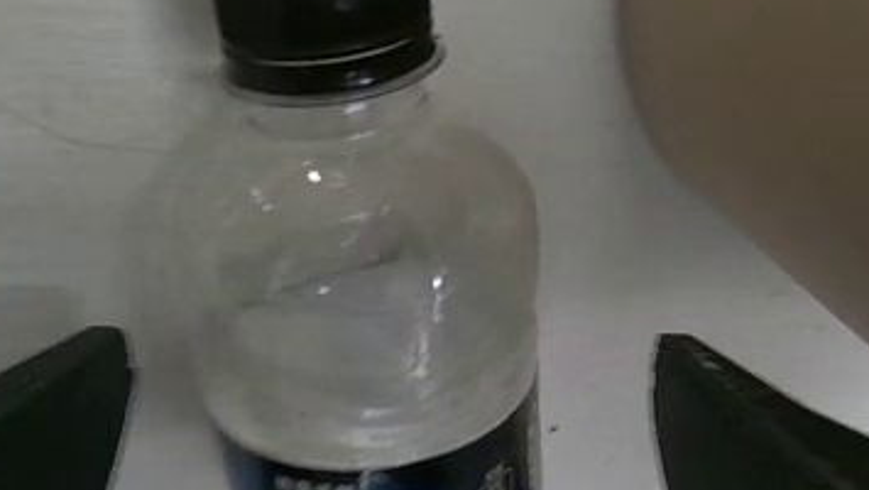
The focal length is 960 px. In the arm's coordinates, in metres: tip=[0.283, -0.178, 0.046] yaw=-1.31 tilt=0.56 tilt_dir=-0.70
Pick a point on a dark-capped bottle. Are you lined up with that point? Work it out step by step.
Dark-capped bottle: pixel (378, 383)
Going straight down, the gripper lands at: (385, 352)
Error right in the picture: about -0.008 m
Error up in the picture: about 0.008 m (measured parallel to the ground, though from here the point appears below the landing spot)
Picture right, in the arm's axes = (cos(yaw), sin(yaw)) = (cos(-1.31), sin(-1.31)) = (0.258, -0.966)
Picture up, in the arm's axes = (-sin(yaw), cos(yaw)) = (0.966, 0.258)
Move = error right * picture right + error up * picture up = -0.008 * (0.258, -0.966) + 0.008 * (0.966, 0.258) = (0.006, 0.010) m
Goal = tip + move = (0.283, -0.178) + (0.006, 0.010) = (0.289, -0.168) m
Distance to move = sqrt(0.006^2 + 0.010^2) = 0.012 m
Lined up (within 0.02 m)? 0.012 < 0.02, so yes
